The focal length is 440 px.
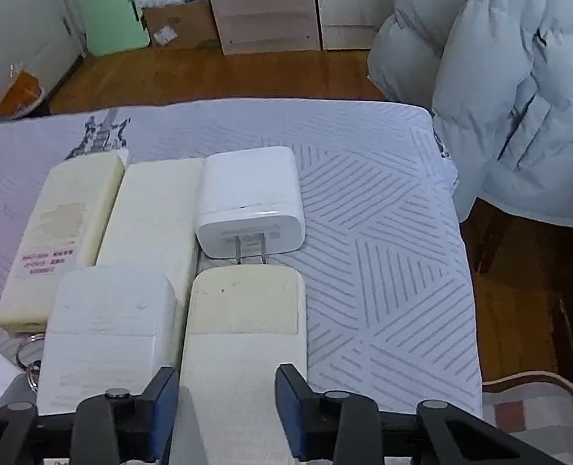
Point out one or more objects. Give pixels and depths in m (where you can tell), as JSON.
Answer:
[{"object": "cream power bank", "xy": [244, 323], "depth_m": 0.186}, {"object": "grey patterned cloth", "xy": [386, 246], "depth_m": 0.233}, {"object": "key ring", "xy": [30, 359]}, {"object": "white power bank", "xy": [111, 329], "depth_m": 0.170}, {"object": "white plug charger", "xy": [250, 204], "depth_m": 0.219}, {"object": "grey puffer jacket", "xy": [505, 43], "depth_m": 0.513}]

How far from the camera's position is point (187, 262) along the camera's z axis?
8.46 inches

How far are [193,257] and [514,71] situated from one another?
0.545 meters

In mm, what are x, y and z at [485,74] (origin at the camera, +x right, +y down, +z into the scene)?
(278, -221, 547)

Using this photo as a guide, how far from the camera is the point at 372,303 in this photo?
210mm

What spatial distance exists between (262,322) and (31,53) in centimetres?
222.2

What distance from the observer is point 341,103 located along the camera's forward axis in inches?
12.67

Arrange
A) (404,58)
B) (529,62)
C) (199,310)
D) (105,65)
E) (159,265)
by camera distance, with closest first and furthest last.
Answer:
(199,310)
(159,265)
(529,62)
(404,58)
(105,65)

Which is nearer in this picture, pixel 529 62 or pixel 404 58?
pixel 529 62

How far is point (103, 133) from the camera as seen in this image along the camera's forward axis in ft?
1.069

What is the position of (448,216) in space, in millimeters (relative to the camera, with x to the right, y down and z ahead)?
(93, -11, 244)

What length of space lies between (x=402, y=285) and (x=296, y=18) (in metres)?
1.858

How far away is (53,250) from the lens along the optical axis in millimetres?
218

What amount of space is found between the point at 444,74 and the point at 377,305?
504 mm

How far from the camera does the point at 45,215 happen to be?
0.238 metres

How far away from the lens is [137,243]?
0.223 m

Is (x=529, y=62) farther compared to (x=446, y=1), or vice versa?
(x=446, y=1)

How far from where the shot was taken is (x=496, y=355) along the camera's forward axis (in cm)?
88.4
